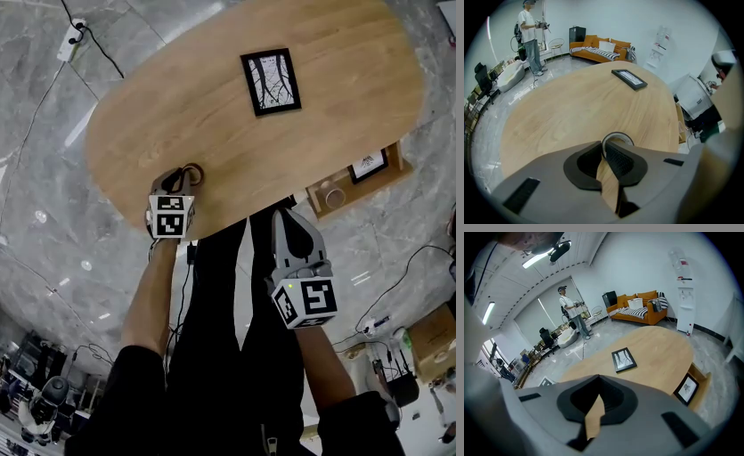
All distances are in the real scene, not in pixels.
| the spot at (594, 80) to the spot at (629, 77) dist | 17.1 centimeters. |
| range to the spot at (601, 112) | 16.1 centimeters. |
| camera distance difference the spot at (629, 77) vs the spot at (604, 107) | 11.5 centimeters. |
